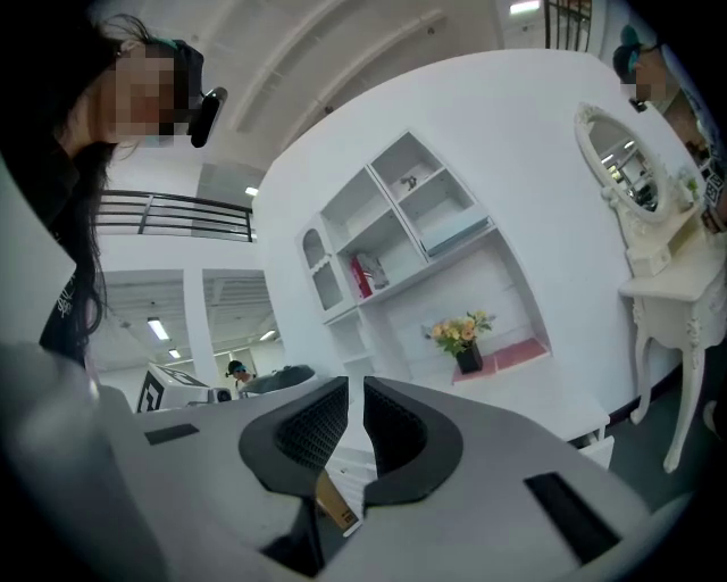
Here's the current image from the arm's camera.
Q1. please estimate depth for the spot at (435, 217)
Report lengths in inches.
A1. 33.4 in

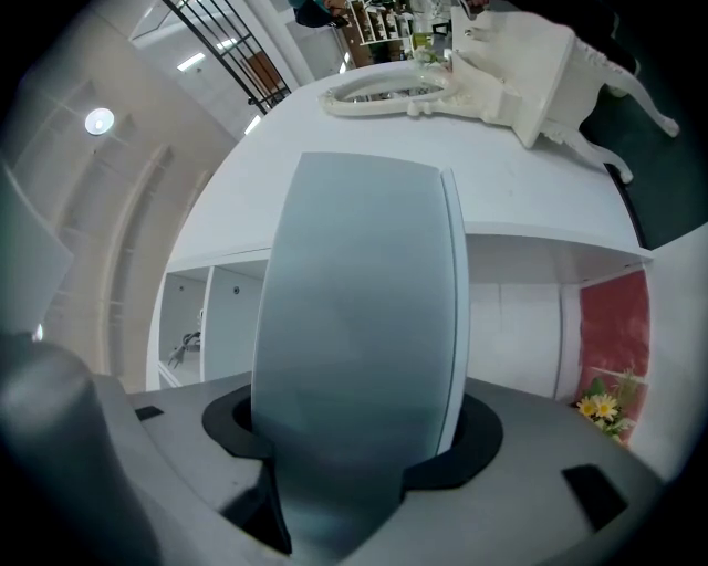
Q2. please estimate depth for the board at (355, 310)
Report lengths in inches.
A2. 2.5 in

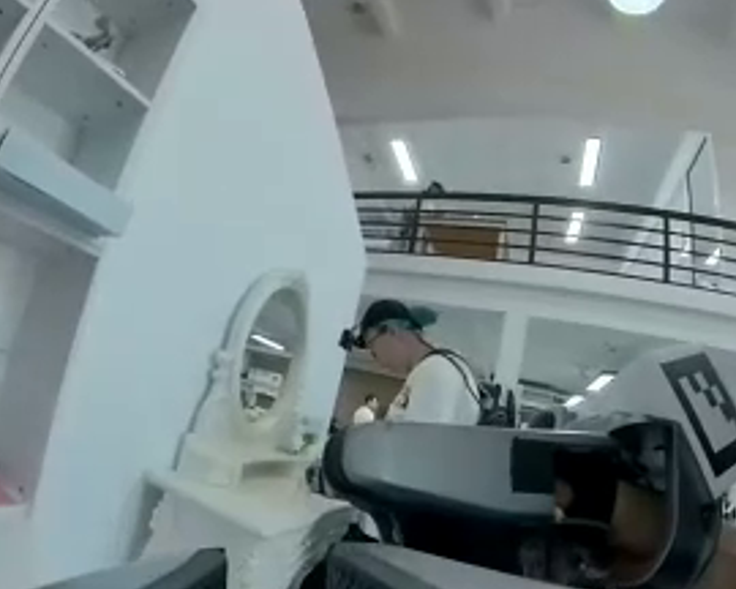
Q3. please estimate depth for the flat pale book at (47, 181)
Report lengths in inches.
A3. 18.8 in

